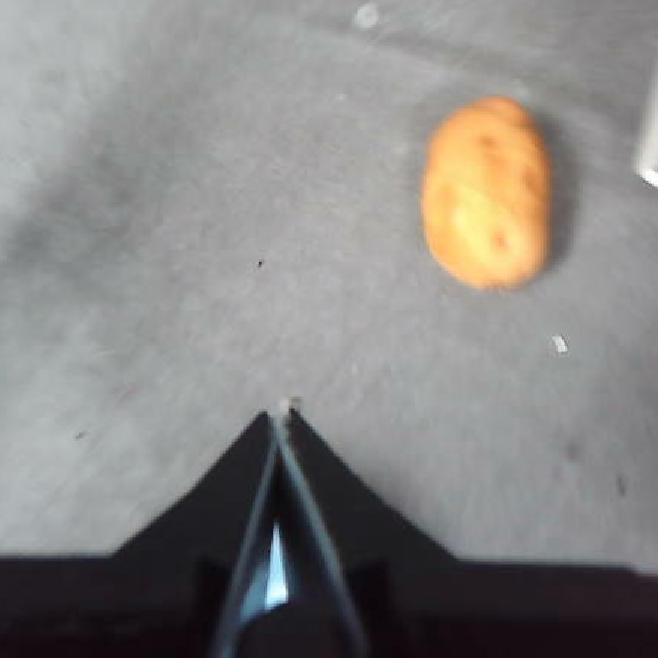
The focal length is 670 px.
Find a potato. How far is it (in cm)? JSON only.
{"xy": [486, 192], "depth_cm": 31.8}
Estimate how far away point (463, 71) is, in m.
0.392
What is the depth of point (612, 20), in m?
0.373
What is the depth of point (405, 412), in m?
0.351
